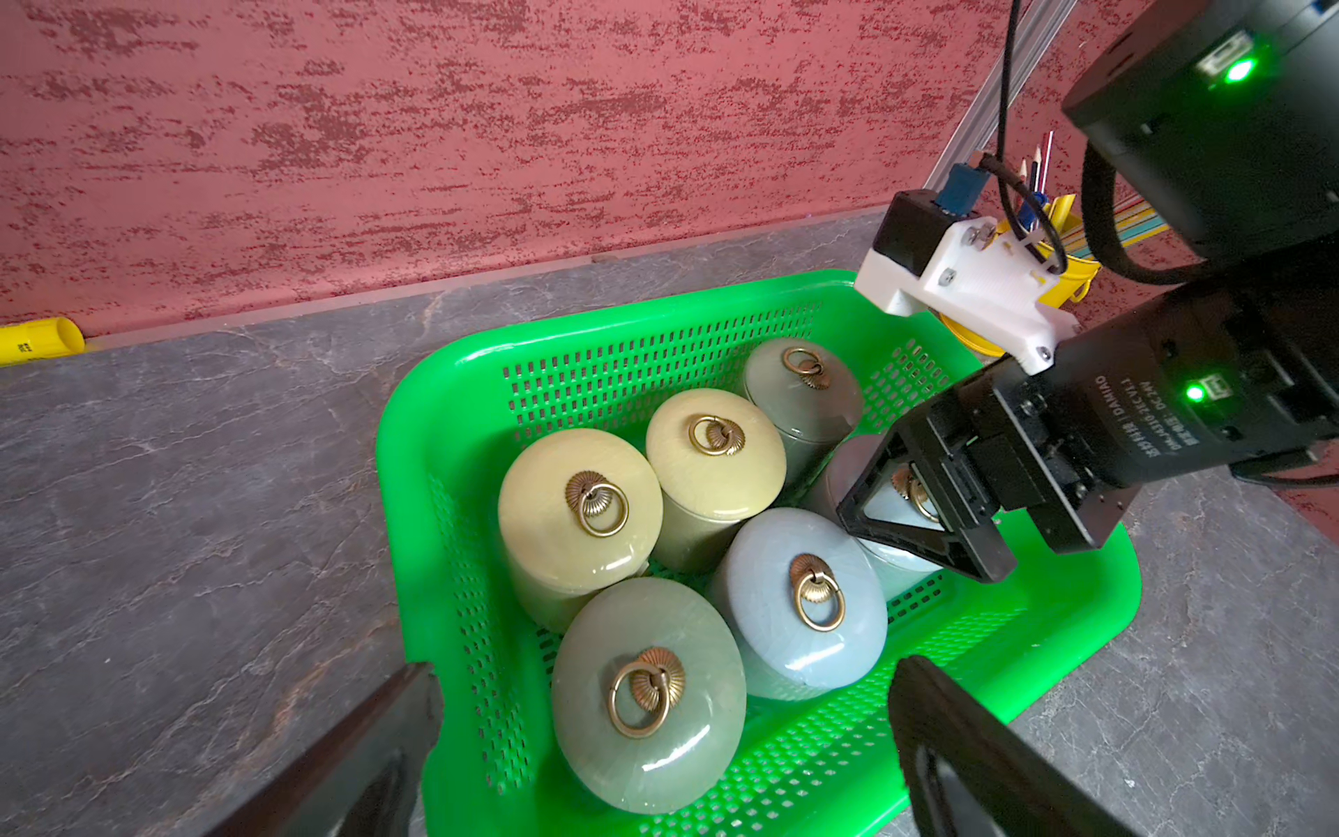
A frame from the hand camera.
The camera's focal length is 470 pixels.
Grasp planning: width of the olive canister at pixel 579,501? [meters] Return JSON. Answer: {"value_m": 0.082}
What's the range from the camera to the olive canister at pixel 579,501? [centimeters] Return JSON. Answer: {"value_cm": 21.7}
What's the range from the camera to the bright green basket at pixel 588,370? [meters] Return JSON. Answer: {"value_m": 0.305}
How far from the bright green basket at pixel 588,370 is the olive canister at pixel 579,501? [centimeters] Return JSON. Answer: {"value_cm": 10.9}
